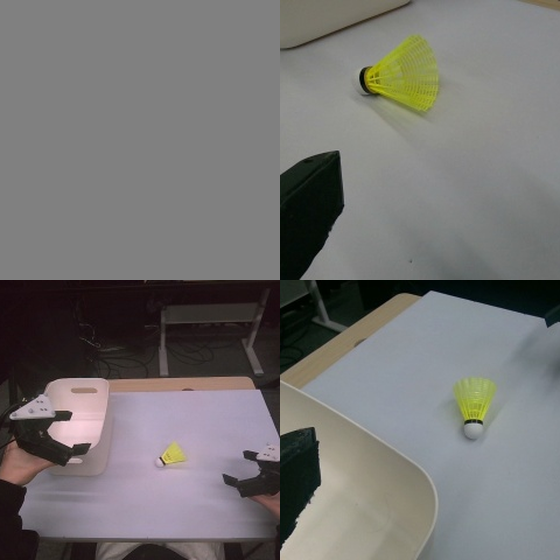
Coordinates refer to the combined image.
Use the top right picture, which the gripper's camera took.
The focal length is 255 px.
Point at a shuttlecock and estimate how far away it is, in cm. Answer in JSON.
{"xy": [404, 72], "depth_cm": 22.6}
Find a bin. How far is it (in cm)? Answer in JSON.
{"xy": [310, 20], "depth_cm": 32.9}
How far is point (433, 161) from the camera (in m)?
0.198
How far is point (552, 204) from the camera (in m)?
0.167
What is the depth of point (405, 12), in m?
0.406
